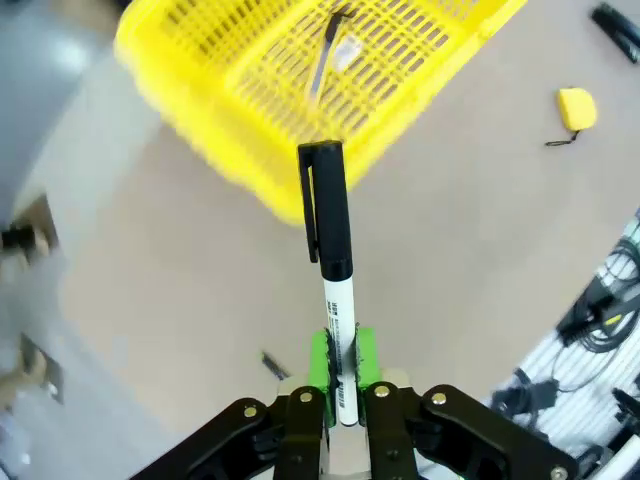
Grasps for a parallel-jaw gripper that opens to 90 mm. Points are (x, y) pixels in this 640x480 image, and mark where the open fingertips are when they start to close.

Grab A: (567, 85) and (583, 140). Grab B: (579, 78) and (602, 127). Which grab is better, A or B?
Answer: A

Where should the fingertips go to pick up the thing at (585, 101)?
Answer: [[562, 84], [585, 135]]

